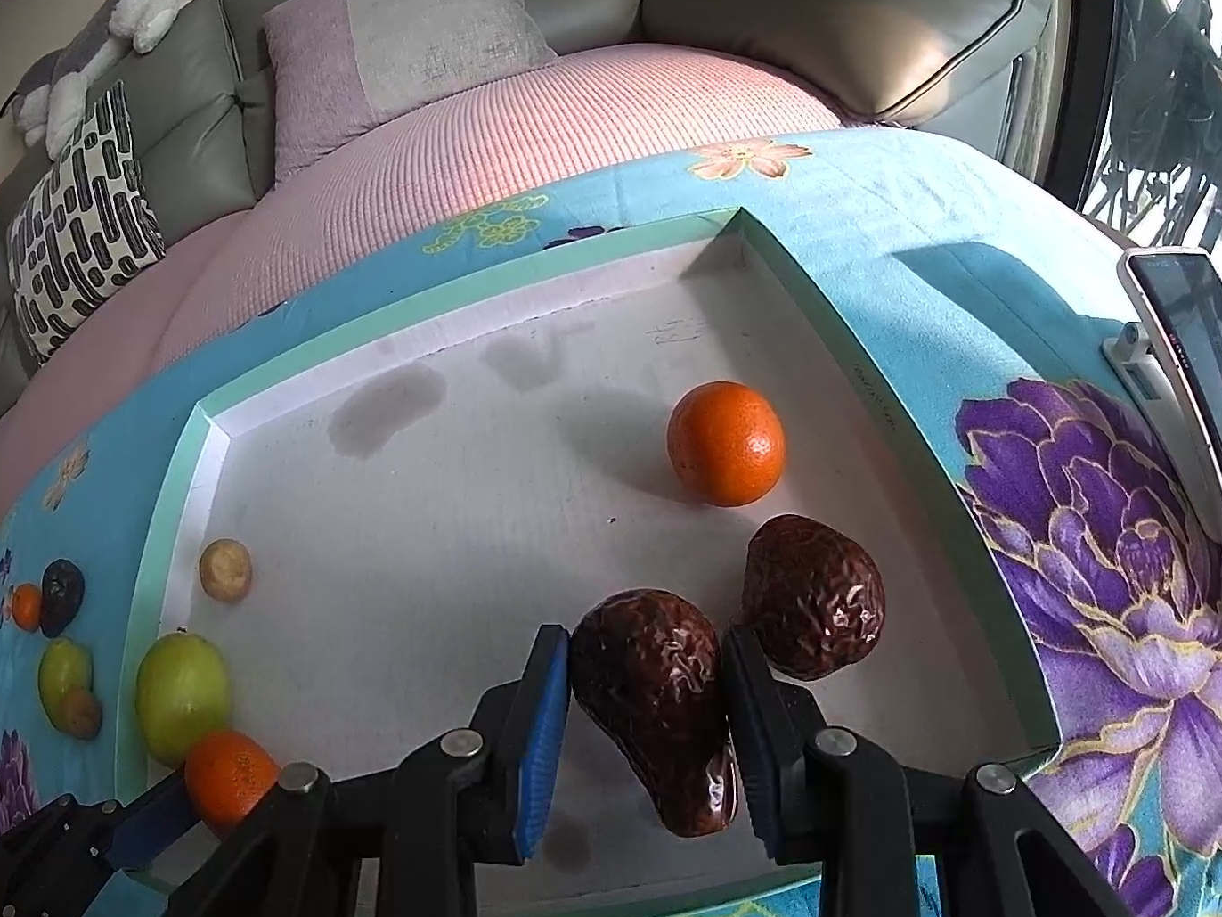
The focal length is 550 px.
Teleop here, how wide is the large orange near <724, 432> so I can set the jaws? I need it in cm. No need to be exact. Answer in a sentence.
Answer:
That'd be about 3 centimetres.
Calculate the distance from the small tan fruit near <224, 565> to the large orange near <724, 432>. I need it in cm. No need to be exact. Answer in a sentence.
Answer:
I get 19 centimetres.
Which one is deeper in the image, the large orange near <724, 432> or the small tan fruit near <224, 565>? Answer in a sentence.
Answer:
The small tan fruit is farther.
